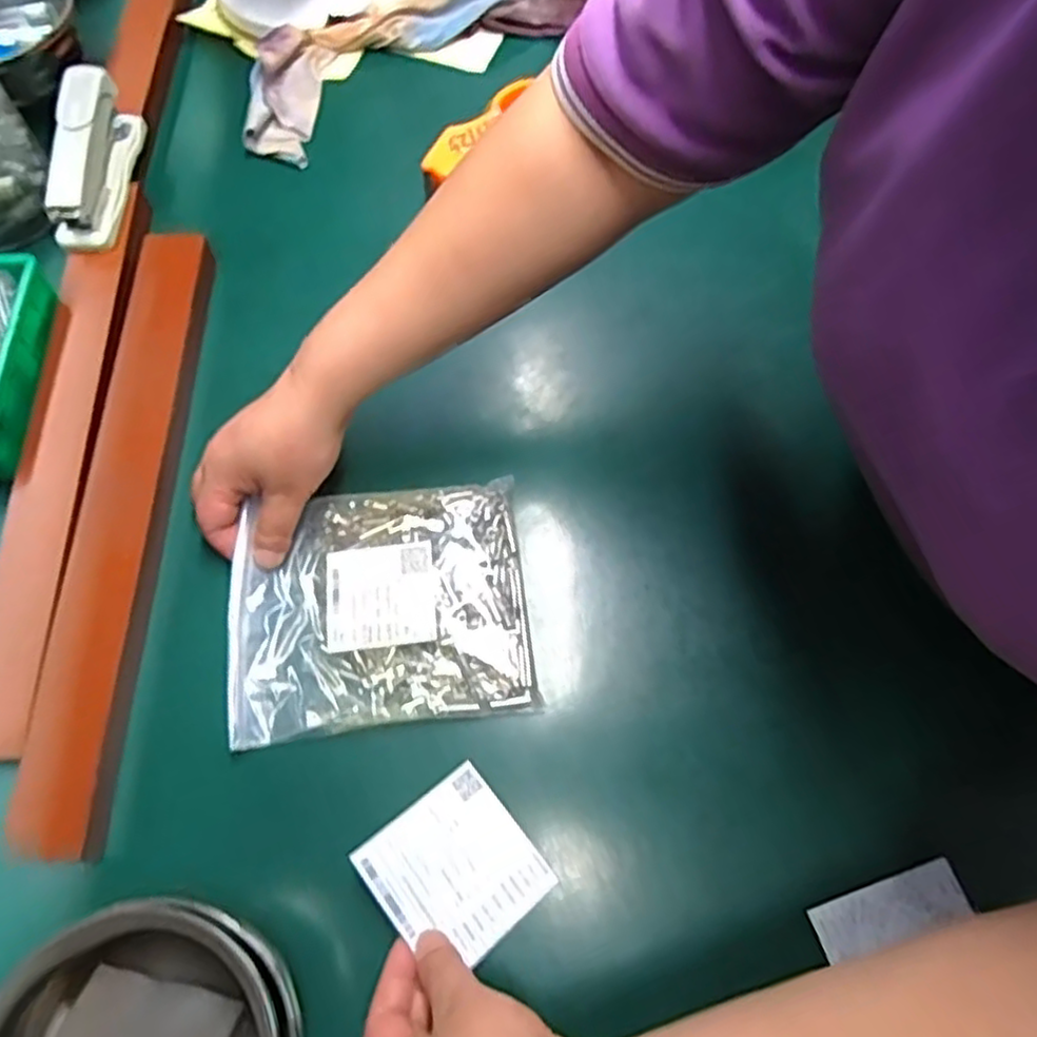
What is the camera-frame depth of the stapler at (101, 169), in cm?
50.4
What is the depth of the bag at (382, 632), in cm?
42.6
